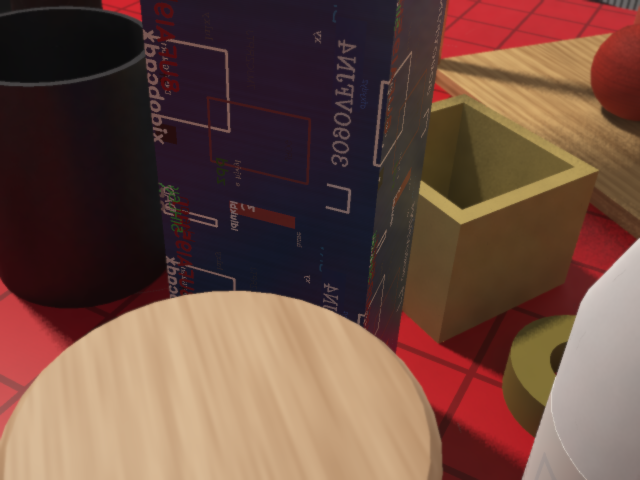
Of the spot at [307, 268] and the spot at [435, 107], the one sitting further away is the spot at [435, 107].
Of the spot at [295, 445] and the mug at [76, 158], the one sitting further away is the mug at [76, 158].
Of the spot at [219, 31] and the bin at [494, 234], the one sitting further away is the bin at [494, 234].
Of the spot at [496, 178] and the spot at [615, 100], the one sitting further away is the spot at [615, 100].
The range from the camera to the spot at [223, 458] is 10.5 centimetres.
